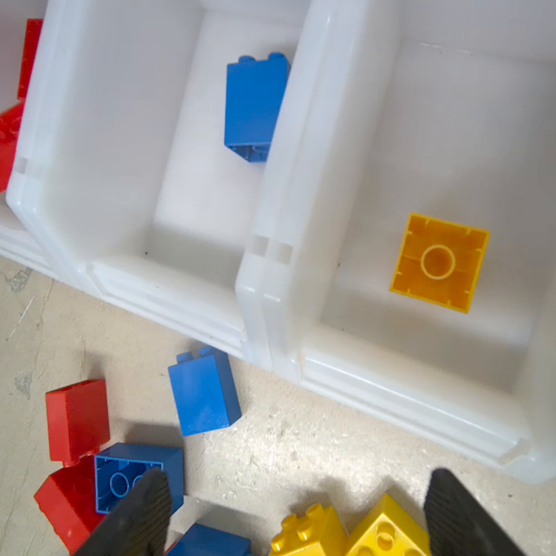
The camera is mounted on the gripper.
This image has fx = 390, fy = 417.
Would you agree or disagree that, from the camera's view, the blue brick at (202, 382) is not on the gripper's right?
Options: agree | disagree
agree

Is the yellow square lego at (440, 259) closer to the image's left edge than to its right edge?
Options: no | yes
no

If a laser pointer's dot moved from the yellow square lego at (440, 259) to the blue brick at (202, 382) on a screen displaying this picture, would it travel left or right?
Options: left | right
left

